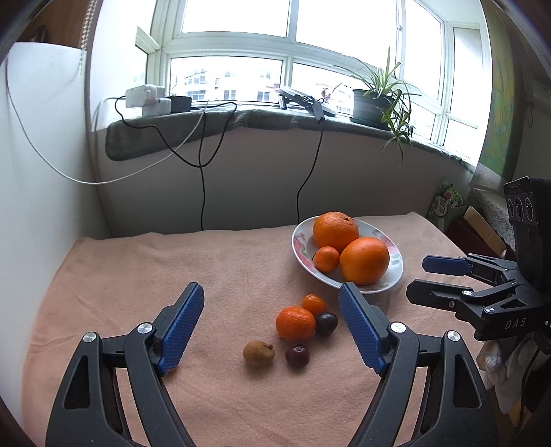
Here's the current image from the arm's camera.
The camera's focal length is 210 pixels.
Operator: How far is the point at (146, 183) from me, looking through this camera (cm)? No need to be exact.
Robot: Close to 40 cm.
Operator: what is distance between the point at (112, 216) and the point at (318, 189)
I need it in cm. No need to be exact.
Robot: Just about 53 cm.
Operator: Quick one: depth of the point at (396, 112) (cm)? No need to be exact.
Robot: Around 41 cm.
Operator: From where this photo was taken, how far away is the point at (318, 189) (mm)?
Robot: Roughly 529 mm from the viewpoint.
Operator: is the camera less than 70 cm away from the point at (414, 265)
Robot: Yep.
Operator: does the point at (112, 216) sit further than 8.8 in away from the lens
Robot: Yep.
